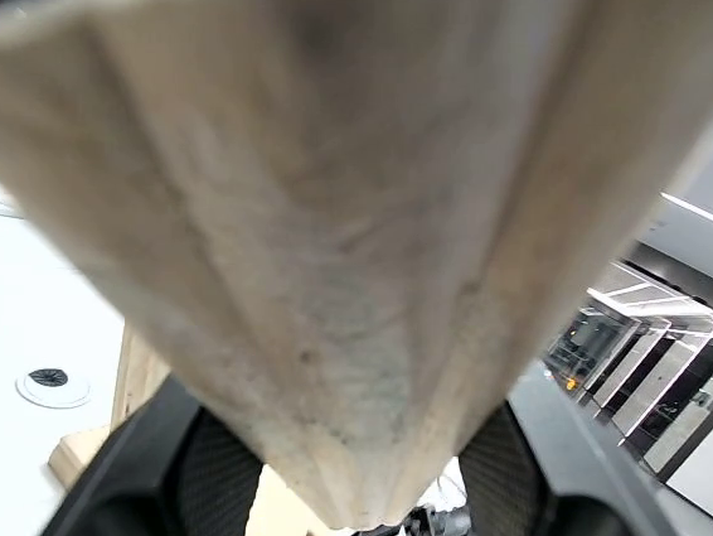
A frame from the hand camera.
[INFO] the spot at [97, 199] camera distance: 3.8 cm.
[INFO] depth reading for the spot at [120, 377]: 23.8 cm.
[INFO] camera-to-spot at [110, 274] distance: 4.4 cm.
[INFO] dist the spot at [97, 199] to the spot at [339, 100]: 2.6 cm.
[INFO] Euclidean distance the spot at [120, 377] to the spot at [566, 136]: 27.6 cm.
[INFO] the spot at [45, 223] camera distance: 4.1 cm.
[INFO] the spot at [339, 100] depth value: 3.3 cm.
